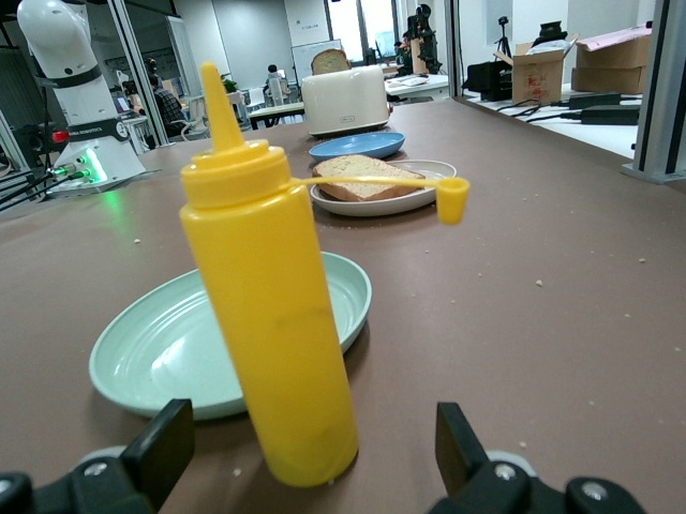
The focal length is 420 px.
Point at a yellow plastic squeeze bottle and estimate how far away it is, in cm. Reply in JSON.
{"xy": [247, 216], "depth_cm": 13.3}
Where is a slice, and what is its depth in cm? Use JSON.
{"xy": [348, 165], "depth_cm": 60.8}
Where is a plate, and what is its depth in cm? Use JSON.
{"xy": [161, 352], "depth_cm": 29.6}
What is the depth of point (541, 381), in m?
0.228
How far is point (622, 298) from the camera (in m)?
0.284
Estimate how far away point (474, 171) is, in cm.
62.0
